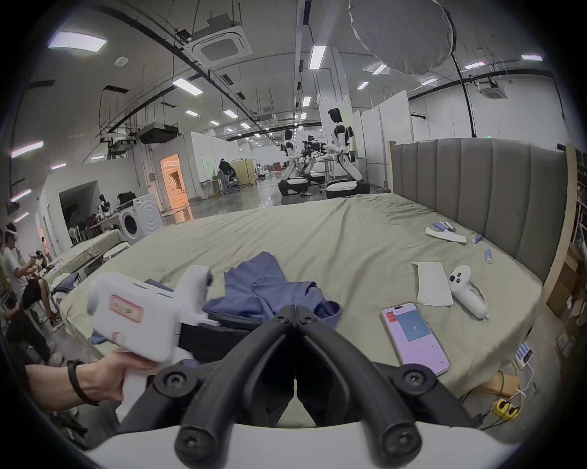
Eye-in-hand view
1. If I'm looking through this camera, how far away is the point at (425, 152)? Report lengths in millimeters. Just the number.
638
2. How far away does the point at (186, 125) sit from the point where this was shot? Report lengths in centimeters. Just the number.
657.0
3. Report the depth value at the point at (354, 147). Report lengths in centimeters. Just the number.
316.0
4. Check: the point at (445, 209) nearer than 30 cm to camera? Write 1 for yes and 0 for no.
0
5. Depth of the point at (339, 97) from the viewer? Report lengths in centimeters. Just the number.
478.8
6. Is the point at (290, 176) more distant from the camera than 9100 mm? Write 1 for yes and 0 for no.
0
